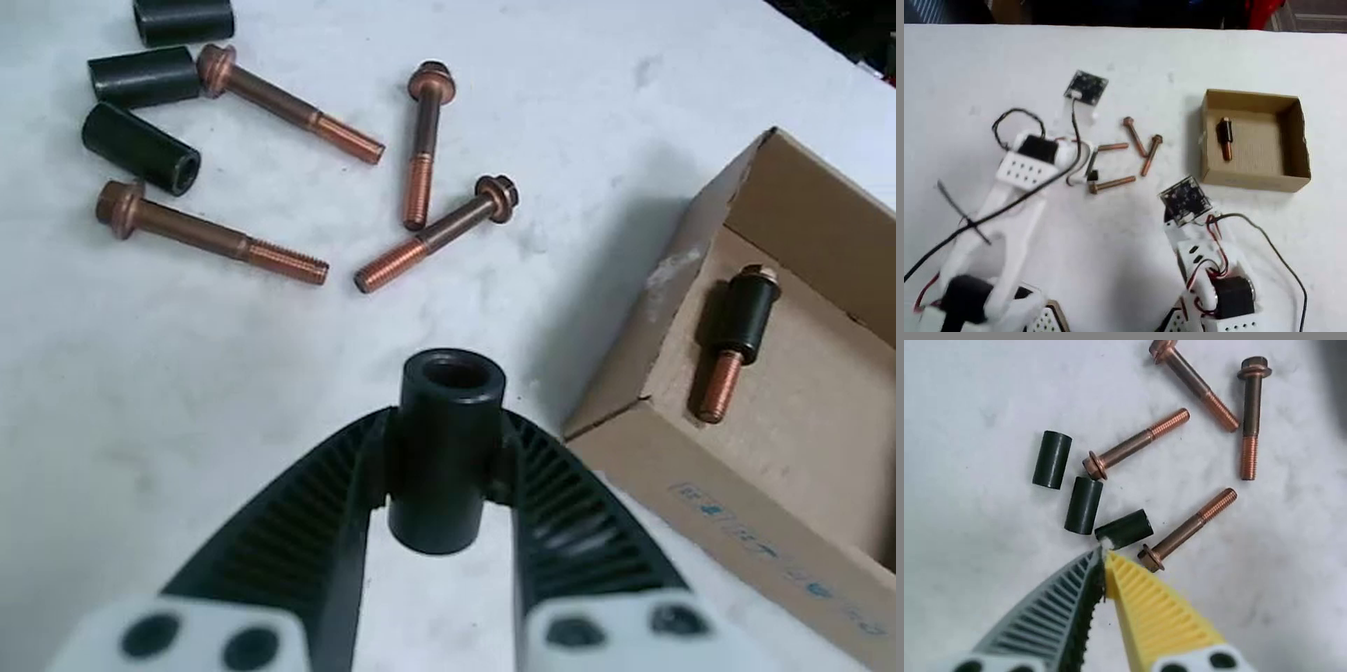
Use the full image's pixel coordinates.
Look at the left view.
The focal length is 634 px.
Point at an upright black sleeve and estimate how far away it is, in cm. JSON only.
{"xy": [449, 419], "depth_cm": 11.4}
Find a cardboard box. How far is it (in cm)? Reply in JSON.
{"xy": [660, 300], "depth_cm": 21.6}
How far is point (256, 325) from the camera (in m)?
0.208
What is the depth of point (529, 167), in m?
0.276
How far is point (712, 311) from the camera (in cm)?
27.2
